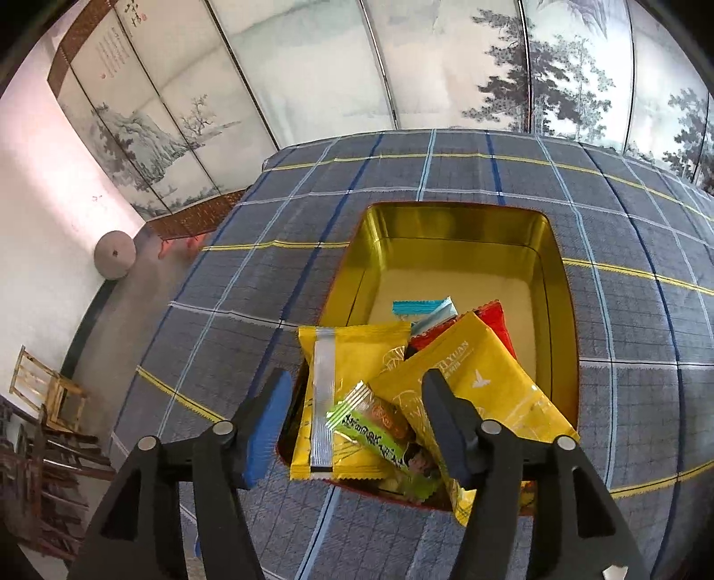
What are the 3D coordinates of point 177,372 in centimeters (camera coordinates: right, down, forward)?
(-20.6, 8.0, 26.3)

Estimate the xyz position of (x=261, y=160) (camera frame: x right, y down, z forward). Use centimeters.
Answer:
(-42.6, -64.2, 107.0)

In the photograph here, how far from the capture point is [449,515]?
0.135 m

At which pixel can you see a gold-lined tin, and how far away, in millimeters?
(460, 232), 251 millimeters

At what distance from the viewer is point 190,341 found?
0.937 feet

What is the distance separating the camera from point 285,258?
12.57 inches

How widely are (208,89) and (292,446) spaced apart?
1275 mm

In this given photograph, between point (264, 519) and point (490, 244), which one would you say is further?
point (490, 244)

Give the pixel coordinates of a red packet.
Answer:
(496, 321)

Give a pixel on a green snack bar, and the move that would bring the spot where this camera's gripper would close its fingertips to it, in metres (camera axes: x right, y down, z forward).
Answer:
[379, 437], offset (0.013, 0.036, 0.001)

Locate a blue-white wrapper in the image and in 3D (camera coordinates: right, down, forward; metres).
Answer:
(424, 308), at (0.051, 0.004, 0.199)

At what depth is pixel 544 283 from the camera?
0.682 feet

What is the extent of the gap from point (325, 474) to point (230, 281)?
27.4 centimetres

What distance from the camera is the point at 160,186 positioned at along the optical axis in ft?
4.150

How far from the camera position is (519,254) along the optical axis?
235 millimetres

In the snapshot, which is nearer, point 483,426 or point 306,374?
point 483,426

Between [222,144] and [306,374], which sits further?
[222,144]

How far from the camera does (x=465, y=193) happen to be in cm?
30.8

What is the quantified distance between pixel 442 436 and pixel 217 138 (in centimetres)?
137.3

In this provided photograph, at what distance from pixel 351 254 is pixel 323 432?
0.144 m

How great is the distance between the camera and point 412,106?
0.779 m
